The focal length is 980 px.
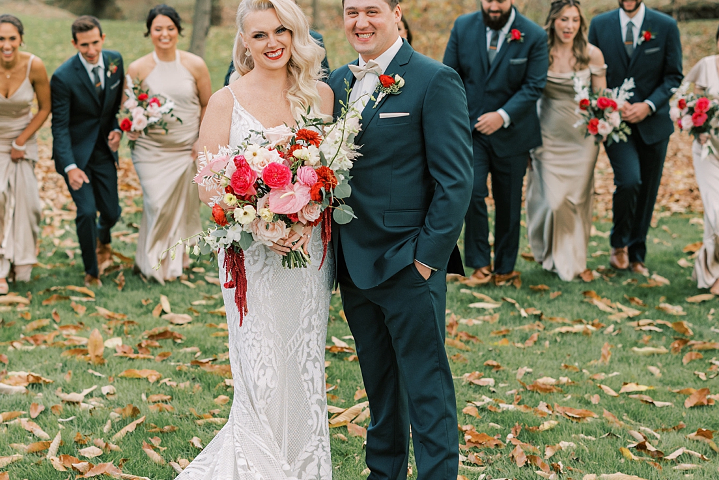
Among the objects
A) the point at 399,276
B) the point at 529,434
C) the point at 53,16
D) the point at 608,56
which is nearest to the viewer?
the point at 399,276

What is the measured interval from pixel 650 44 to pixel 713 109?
40.9 inches

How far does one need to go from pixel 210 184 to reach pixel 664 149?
653 cm

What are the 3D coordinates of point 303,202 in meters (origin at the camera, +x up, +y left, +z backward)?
(0.16, 0.25, -4.29)

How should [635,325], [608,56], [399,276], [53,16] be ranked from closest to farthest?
[399,276] → [635,325] → [608,56] → [53,16]

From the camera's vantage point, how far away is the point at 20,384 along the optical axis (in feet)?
22.0

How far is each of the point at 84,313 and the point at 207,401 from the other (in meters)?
2.26

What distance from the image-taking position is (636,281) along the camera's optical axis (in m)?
9.44

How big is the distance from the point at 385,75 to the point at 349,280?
3.26 feet

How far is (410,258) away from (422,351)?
476 mm

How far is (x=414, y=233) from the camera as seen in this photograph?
179 inches

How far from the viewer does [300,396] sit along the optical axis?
4727mm

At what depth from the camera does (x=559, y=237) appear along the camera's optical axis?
952cm

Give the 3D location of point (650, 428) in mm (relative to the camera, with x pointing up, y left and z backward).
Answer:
(-1164, -1797, -6228)

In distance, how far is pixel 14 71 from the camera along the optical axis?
28.6 ft

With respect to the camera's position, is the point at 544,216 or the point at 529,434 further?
the point at 544,216

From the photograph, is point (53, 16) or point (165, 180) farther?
point (53, 16)

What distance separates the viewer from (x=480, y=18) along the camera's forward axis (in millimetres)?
9037

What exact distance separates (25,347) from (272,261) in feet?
11.6

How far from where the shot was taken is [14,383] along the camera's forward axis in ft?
22.0

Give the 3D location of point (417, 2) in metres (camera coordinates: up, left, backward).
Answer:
(4.90, -1.20, -20.22)

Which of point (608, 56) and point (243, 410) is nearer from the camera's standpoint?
point (243, 410)

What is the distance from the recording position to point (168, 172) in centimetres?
909
